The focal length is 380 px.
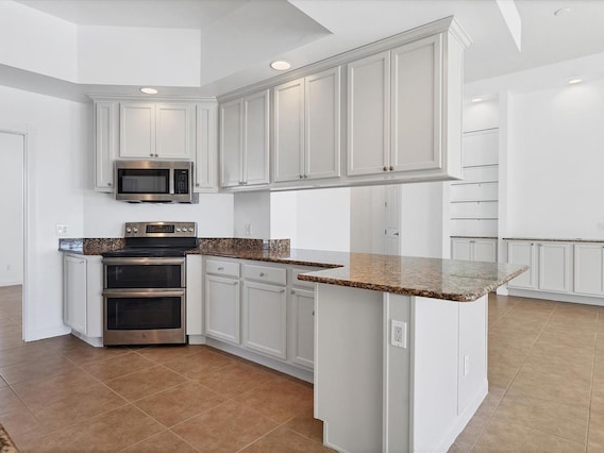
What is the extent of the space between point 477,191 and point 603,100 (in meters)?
2.01

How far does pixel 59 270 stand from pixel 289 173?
2704mm

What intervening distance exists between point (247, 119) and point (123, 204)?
1.70 metres

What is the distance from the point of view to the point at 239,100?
373 centimetres

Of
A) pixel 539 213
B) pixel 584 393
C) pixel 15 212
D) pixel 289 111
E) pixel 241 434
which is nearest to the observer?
pixel 241 434

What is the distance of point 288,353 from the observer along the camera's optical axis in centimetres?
285

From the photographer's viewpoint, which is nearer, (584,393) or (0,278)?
(584,393)

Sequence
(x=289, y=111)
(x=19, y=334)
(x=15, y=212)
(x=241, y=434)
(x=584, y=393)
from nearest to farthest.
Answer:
(x=241, y=434) → (x=584, y=393) → (x=289, y=111) → (x=19, y=334) → (x=15, y=212)

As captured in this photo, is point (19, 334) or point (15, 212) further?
point (15, 212)

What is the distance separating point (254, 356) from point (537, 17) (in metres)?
4.25

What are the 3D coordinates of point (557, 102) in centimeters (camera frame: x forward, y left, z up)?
(555, -369, 179)

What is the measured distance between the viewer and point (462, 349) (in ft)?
7.01

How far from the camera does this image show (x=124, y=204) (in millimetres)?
4134

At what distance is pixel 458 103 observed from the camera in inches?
103

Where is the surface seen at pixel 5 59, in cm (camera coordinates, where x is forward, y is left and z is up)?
(308, 244, 138)

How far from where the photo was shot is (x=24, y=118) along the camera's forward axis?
146 inches

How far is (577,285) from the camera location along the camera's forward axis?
518 cm

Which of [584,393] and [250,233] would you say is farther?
[250,233]

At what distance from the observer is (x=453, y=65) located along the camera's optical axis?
2.54 meters

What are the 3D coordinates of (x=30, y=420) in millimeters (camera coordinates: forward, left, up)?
(2220, 1614, -1153)

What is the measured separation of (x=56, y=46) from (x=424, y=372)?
397 centimetres

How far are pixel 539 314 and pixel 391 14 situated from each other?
13.4 feet

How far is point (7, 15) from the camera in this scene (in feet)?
10.1
